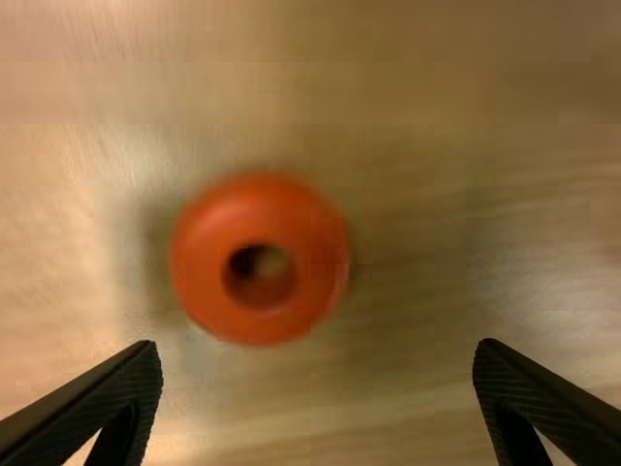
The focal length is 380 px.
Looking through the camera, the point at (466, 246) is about 11 cm away.
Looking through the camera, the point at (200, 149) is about 10 cm away.
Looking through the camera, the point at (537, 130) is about 11 cm away.
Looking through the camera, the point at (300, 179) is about 10 cm away.
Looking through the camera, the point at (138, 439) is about 7 cm away.
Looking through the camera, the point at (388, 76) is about 10 cm away.
